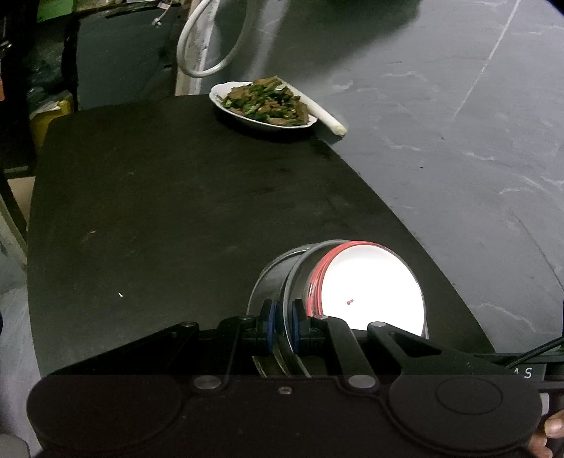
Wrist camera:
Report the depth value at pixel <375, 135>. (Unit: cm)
38.3 cm
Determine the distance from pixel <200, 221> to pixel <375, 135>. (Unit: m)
0.301 m
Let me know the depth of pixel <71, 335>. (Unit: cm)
15.3 cm
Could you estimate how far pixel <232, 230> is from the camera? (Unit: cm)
27.3 cm
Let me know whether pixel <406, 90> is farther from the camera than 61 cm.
No
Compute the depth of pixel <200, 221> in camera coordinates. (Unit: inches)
10.5 in
